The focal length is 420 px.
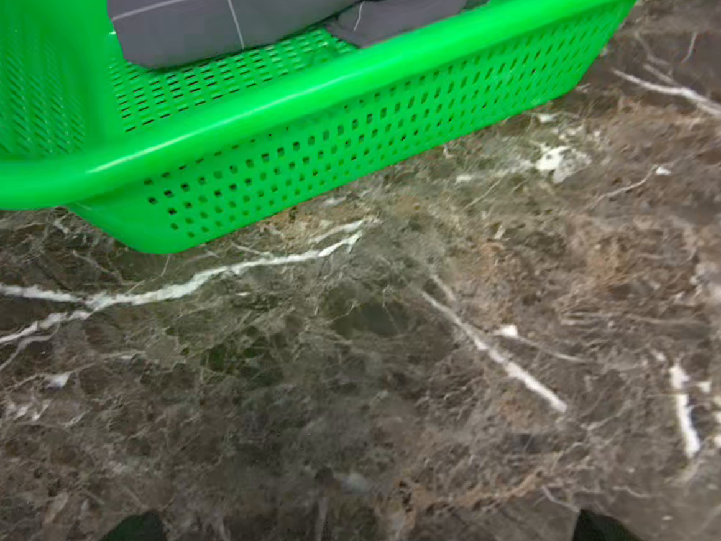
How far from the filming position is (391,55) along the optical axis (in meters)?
0.17

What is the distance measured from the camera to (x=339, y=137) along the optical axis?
20.4cm

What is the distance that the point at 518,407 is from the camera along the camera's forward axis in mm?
186

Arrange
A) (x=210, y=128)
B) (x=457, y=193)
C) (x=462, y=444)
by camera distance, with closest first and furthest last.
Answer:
(x=210, y=128) → (x=462, y=444) → (x=457, y=193)

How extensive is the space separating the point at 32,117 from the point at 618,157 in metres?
0.32

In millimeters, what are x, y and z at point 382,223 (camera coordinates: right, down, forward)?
(13, -24, 241)

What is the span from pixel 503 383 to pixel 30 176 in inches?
7.83

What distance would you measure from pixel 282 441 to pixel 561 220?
0.18 m

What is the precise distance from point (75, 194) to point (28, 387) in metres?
0.11

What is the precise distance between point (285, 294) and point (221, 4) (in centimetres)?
17.7

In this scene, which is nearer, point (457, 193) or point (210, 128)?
point (210, 128)

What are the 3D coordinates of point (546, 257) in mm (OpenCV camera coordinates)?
(102, -6, 224)

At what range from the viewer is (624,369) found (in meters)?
0.19

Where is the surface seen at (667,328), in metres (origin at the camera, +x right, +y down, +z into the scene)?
(0.153, 0.027, 0.201)

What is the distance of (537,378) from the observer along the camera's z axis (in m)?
0.19

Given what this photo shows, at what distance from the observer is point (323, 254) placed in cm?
23.2

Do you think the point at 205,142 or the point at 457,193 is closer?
the point at 205,142

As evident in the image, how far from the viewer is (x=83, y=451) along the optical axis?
0.19 meters

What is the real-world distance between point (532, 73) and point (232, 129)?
174 millimetres

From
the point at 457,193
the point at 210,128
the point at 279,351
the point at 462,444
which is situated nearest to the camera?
the point at 210,128

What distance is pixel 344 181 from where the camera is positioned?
241 mm

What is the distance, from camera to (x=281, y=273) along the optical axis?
22.8 centimetres

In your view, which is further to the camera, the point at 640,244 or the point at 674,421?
the point at 640,244
